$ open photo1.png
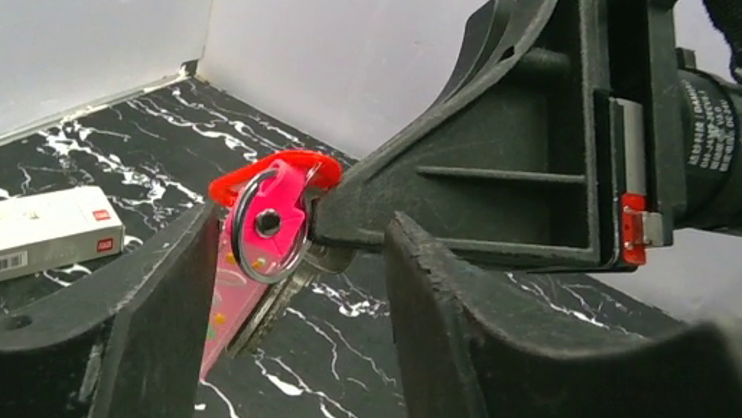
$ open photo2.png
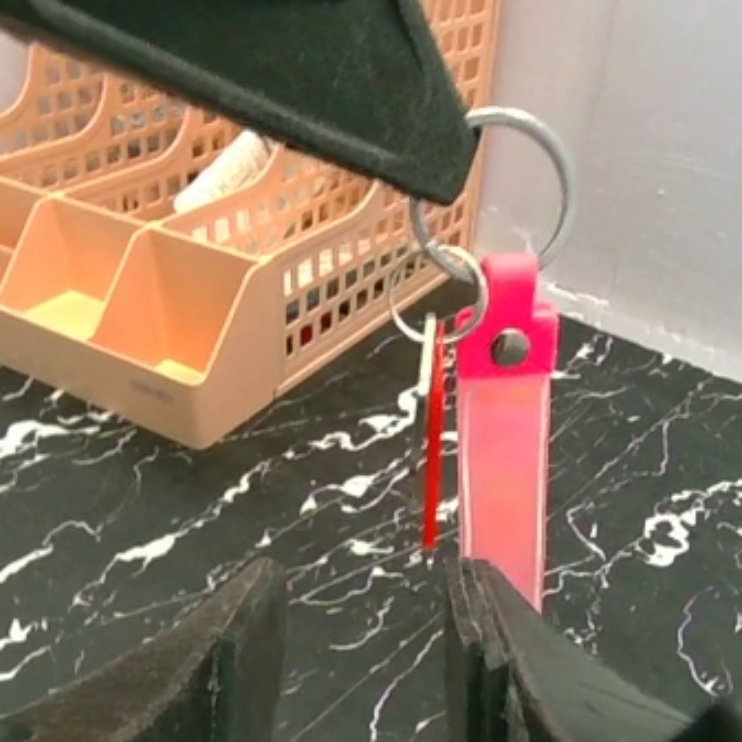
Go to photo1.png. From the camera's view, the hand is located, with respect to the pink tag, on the right.
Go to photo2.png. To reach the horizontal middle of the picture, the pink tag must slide left.
